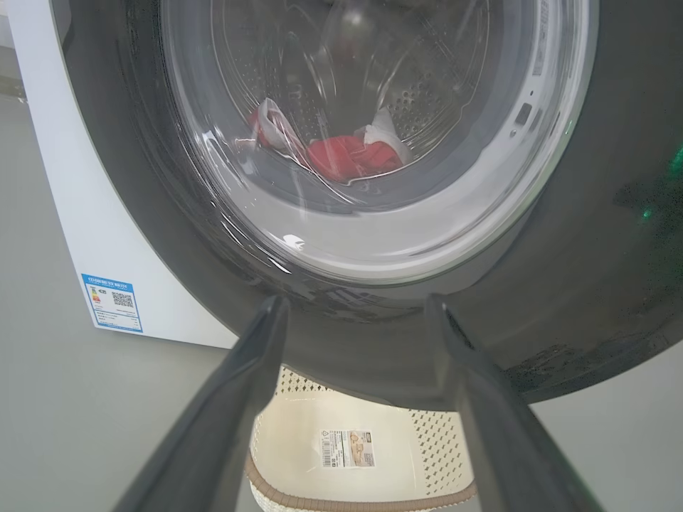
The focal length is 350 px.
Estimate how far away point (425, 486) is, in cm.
48.3
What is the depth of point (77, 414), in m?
0.47
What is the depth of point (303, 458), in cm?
49.1
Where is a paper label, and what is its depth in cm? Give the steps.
Location: (348, 452)
Endpoints: (321, 449), (373, 449)
Size in the image = 373 - 321 = 52 px
Actual size ≈ 7.9 cm
Depth = focal length × actual size / size in the image = 350 × 7.9 / 52 = 53.2 cm
